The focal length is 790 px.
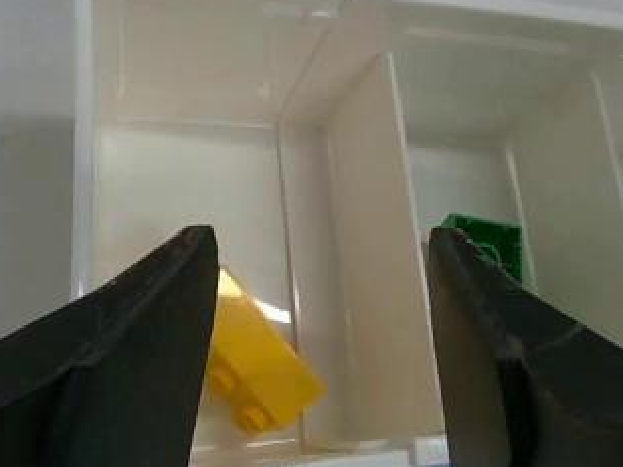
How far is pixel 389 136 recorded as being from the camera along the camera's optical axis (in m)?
0.263

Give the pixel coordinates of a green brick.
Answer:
(486, 249)

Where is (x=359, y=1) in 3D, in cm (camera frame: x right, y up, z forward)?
(1.5, 7.2, 24.0)

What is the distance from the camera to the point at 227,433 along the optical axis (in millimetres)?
278

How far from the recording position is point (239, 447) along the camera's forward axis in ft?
0.914

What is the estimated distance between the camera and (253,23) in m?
0.246

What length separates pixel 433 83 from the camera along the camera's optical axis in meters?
0.294

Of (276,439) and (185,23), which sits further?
(276,439)

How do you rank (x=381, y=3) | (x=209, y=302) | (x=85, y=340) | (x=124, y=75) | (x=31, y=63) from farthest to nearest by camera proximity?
1. (x=31, y=63)
2. (x=124, y=75)
3. (x=381, y=3)
4. (x=209, y=302)
5. (x=85, y=340)

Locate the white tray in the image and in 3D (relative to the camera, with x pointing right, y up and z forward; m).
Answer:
(87,128), at (-0.055, 0.026, 0.198)

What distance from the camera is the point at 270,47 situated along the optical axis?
0.259 meters

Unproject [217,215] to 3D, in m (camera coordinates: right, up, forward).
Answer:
(-0.035, 0.007, 0.299)

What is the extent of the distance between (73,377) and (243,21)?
18.2 centimetres

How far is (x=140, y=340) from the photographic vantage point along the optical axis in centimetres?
10.0

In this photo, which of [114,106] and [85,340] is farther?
[114,106]

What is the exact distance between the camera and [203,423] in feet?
0.907

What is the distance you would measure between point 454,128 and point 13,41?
177mm

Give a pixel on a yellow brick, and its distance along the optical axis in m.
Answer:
[249,366], 0.254 m

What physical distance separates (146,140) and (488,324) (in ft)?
0.731

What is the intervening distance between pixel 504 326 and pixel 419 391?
152mm
